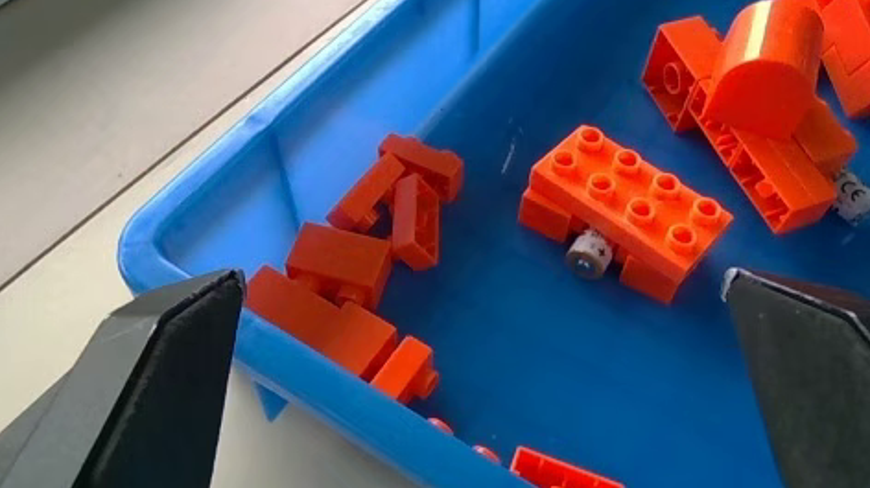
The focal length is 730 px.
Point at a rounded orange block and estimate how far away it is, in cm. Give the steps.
Location: (769, 58)
Endpoints: (721, 52), (815, 77)
Span in the image = sqrt((815 - 721)^2 + (77 - 52)^2) = 97 px
Actual span: about 2.9 cm
Depth = focal length * actual span / span in the image = 730 * 2.9 / 97 = 21.8 cm
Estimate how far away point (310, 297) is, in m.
0.21
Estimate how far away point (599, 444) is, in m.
0.20
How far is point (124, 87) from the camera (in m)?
0.28
